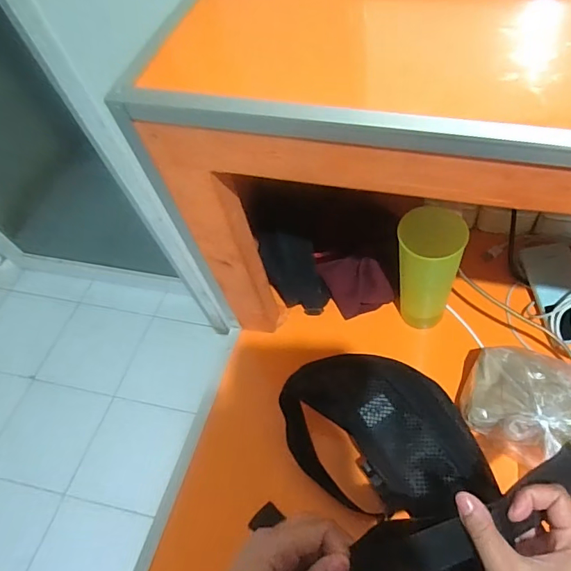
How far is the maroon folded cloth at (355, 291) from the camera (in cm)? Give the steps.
Endpoints: (343, 257), (372, 311)
True size: about 8.2 cm
Size in pixels = sqrt((372 - 343)^2 + (311 - 257)^2) = 61 px
Focal length: about 470 px
Distance = focal length * true size / size in pixels = 470 * 8.2 / 61 = 63.2 cm
